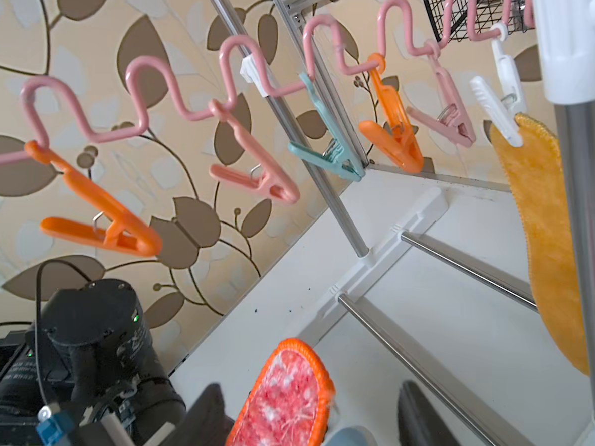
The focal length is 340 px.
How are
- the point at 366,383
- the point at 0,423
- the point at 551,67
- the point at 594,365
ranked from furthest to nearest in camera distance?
the point at 366,383 > the point at 0,423 > the point at 594,365 > the point at 551,67

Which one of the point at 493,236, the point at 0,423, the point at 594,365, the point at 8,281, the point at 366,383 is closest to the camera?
the point at 594,365

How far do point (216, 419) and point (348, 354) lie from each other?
0.491 metres

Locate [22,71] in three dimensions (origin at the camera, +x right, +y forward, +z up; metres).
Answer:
(-0.454, 0.565, 0.235)

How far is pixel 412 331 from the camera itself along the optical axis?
1.690 ft

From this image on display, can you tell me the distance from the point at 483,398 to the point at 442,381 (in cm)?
5.1

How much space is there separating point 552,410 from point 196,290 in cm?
69.1

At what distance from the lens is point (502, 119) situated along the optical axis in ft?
0.728

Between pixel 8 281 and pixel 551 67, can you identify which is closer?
pixel 551 67

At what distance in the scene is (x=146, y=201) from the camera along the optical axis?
714mm

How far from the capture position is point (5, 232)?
1.993 ft

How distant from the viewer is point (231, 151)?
2.555ft

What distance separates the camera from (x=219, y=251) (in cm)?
82.6

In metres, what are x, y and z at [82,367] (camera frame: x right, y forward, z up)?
(-0.149, 0.241, -0.093)

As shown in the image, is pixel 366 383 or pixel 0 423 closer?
pixel 0 423

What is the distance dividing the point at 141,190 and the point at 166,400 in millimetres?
509

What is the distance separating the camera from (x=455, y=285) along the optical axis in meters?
0.528

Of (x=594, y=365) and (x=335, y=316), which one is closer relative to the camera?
(x=594, y=365)

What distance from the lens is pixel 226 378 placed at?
659 millimetres

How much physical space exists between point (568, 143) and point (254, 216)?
741 millimetres

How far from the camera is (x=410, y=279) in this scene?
58.2 centimetres

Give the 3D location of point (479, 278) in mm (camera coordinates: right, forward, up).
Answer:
(281, 510, -78)

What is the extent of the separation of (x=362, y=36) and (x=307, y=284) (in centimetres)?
48.2
